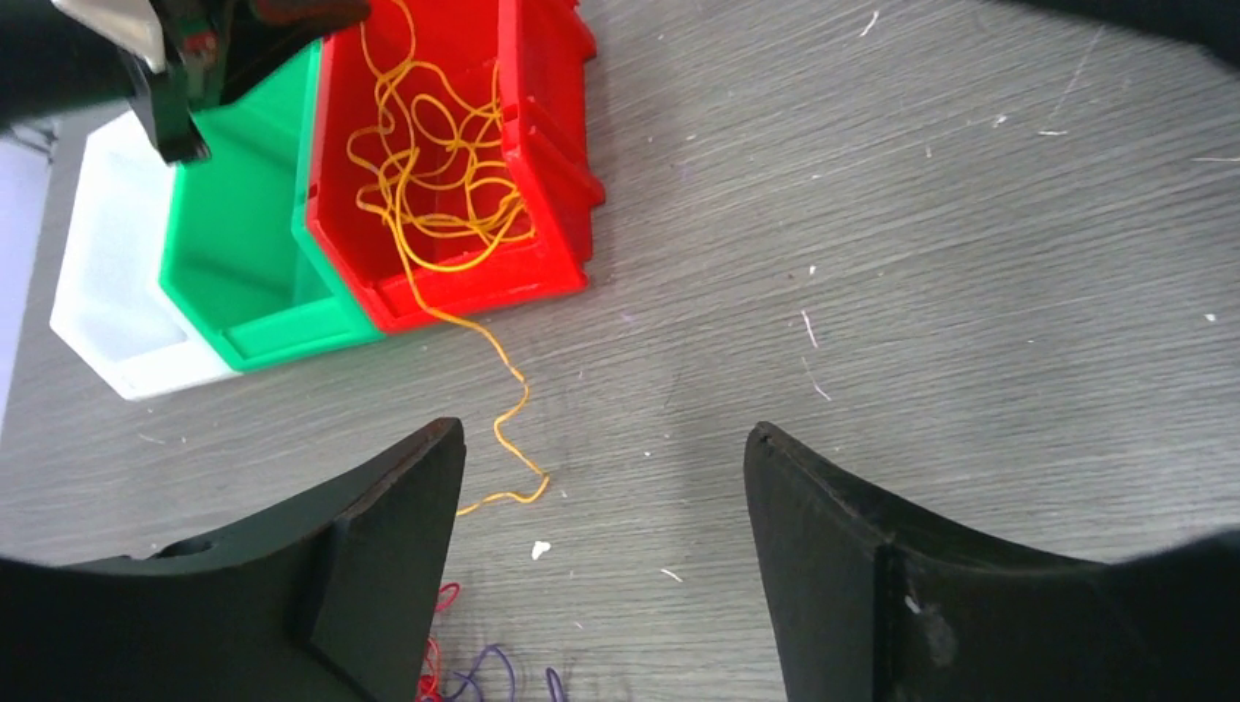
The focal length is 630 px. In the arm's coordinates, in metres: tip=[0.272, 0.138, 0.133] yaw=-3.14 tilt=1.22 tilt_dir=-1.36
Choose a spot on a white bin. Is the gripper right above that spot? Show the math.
White bin: at (117, 321)
Spot straight below the gripper: (751, 480)
Offset right in the picture ≈ -0.410 m
Offset up in the picture ≈ 0.120 m
Picture right, in the arm's axes = (cos(yaw), sin(yaw)) = (cos(-3.14), sin(-3.14)) = (-1.000, -0.002)
Picture up, in the arm's axes = (-sin(yaw), cos(yaw)) = (0.002, -1.000)
Move = offset right · picture right + offset up · picture up = -0.410 · (-1.000, -0.002) + 0.120 · (0.002, -1.000) = (0.410, -0.119) m
Target = tip + move = (0.272, 0.138) + (0.410, -0.119) = (0.682, 0.019) m
Distance to move = √(0.410² + (-0.119)²) = 0.427 m
Lined up (within 0.02 m)? 0.427 ≥ 0.02, so no
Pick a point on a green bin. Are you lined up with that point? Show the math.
Green bin: at (261, 293)
Spot straight below the gripper: (751, 480)
Offset right in the picture ≈ -0.290 m
Offset up in the picture ≈ 0.124 m
Picture right, in the arm's axes = (cos(yaw), sin(yaw)) = (cos(-3.14), sin(-3.14)) = (-1.000, -0.002)
Picture up, in the arm's axes = (-sin(yaw), cos(yaw)) = (0.002, -1.000)
Move = offset right · picture right + offset up · picture up = -0.290 · (-1.000, -0.002) + 0.124 · (0.002, -1.000) = (0.290, -0.123) m
Target = tip + move = (0.272, 0.138) + (0.290, -0.123) = (0.562, 0.015) m
Distance to move = √(0.290² + (-0.123)²) = 0.315 m
Lined up (within 0.02 m)? 0.315 ≥ 0.02, so no
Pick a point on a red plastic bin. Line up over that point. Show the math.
Red plastic bin: at (531, 35)
Spot straight below the gripper: (751, 480)
Offset right in the picture ≈ -0.064 m
Offset up in the picture ≈ 0.187 m
Picture right, in the arm's axes = (cos(yaw), sin(yaw)) = (cos(-3.14), sin(-3.14)) = (-1.000, -0.002)
Picture up, in the arm's axes = (-sin(yaw), cos(yaw)) = (0.002, -1.000)
Move = offset right · picture right + offset up · picture up = -0.064 · (-1.000, -0.002) + 0.187 · (0.002, -1.000) = (0.064, -0.187) m
Target = tip + move = (0.272, 0.138) + (0.064, -0.187) = (0.336, -0.049) m
Distance to move = √(0.064² + (-0.187)²) = 0.198 m
Lined up before moving (within 0.02 m)? 0.198 ≥ 0.02, so no
